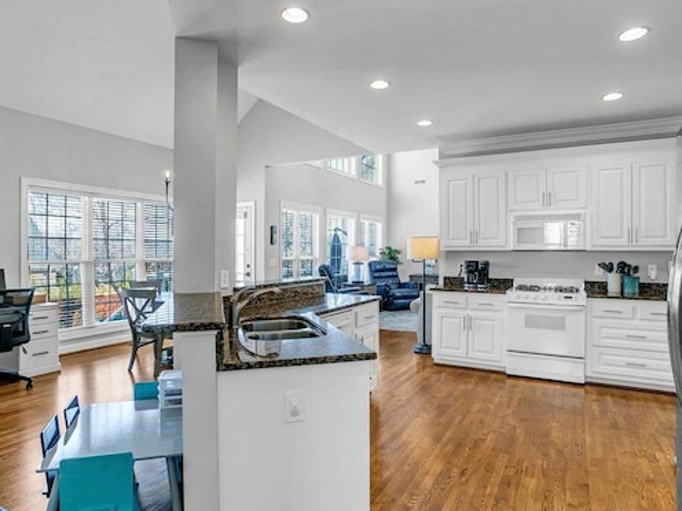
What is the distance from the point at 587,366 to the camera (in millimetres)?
4533

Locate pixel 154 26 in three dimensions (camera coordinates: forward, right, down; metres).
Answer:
(4.43, -1.87, -2.29)

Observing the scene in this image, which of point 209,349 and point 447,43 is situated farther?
point 447,43

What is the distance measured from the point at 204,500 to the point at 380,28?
8.35 ft

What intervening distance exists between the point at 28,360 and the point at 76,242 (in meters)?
1.75

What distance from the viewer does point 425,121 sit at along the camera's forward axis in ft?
15.4

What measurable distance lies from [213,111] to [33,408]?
2.99 meters

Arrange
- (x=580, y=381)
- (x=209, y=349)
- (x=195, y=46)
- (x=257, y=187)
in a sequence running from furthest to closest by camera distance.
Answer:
(x=257, y=187)
(x=580, y=381)
(x=195, y=46)
(x=209, y=349)

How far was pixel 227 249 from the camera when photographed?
3033mm

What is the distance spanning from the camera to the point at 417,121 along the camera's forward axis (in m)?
4.71

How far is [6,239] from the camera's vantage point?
16.5ft

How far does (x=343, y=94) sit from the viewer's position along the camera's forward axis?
12.6ft

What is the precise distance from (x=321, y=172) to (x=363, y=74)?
18.9 ft

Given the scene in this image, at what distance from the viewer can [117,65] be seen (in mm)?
4918

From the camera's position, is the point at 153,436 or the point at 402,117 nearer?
the point at 153,436

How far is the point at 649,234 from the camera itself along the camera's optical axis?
4.50 metres

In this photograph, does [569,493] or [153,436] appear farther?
[569,493]

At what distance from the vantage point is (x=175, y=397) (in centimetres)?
233

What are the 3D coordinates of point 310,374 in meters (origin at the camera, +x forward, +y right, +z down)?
(1.85, -0.13, 0.48)

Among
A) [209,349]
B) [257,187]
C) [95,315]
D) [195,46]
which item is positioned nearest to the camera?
[209,349]

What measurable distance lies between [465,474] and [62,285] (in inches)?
211

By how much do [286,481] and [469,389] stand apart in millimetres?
2984

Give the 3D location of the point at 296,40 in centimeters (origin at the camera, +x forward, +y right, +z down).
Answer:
(277, -28, -134)
